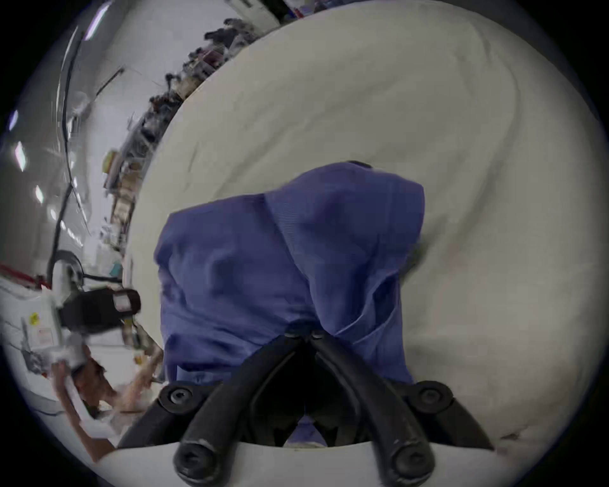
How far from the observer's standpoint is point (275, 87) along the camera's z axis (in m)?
0.185

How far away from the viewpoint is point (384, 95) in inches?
4.60

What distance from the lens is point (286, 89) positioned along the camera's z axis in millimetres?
173
